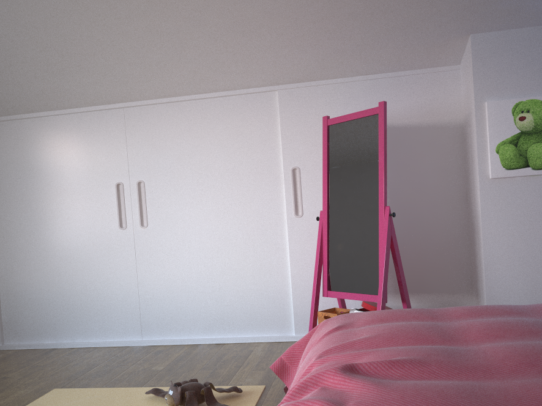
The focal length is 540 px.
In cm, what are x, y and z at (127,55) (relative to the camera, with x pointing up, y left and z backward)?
(88, 86, -328)

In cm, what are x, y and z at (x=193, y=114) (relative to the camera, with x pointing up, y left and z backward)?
(63, 55, -386)

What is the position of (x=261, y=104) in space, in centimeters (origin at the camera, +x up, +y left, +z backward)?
(68, 7, -378)

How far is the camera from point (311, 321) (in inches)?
131

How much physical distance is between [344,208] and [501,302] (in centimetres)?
106

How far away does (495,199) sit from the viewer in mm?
3161

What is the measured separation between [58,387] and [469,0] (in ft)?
10.0

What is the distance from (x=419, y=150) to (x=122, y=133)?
2.09 meters

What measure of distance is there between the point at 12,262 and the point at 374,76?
298 centimetres

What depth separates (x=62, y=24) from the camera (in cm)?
295

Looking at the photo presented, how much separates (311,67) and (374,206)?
1.02 m

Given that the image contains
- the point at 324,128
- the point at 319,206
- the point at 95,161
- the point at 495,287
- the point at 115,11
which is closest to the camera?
the point at 115,11

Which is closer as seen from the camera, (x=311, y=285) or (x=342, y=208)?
(x=342, y=208)

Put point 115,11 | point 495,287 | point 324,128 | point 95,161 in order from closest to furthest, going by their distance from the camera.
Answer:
point 115,11, point 495,287, point 324,128, point 95,161

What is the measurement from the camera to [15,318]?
408cm

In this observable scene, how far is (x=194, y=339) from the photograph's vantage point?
384 centimetres

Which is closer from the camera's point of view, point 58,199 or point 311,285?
point 311,285

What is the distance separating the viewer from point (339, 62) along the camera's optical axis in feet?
11.3

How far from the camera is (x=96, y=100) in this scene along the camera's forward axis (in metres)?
3.86

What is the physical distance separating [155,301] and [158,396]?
4.33ft

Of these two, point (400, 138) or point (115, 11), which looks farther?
point (400, 138)

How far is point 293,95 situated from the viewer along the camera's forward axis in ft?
12.2

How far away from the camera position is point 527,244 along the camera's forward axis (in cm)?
313
